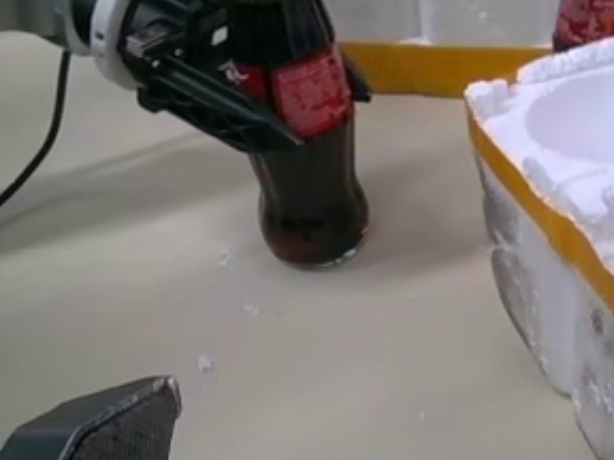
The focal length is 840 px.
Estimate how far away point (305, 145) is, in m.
0.376
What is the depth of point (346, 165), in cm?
40.0
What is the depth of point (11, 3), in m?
0.413
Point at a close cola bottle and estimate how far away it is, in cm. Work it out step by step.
Pixel: (286, 56)
Endpoints: (234, 74), (339, 56)
Size in pixels = √((339 - 234)² + (74 - 56)²) = 107 px
Physical size ≈ 4.6 cm
Distance = focal length · physical size / size in pixels = 840 · 4.6 / 107 = 36.1 cm
